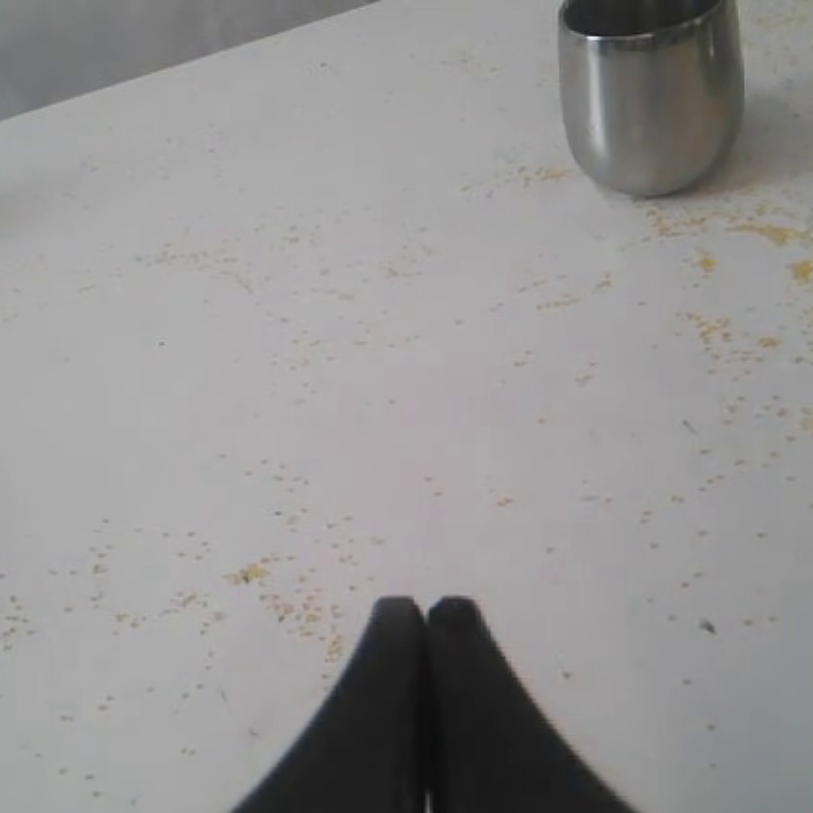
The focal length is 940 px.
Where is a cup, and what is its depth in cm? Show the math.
Position in the image: (649, 67)
Opposite edges: (562, 98), (743, 98)
Span in the image = 743 - 562 = 181 px
True span ≈ 7.2 cm
Depth = focal length × true span / span in the image = 940 × 7.2 / 181 = 37.4 cm
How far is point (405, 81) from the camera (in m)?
0.557
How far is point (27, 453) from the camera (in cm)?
38.5
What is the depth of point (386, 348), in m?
0.379
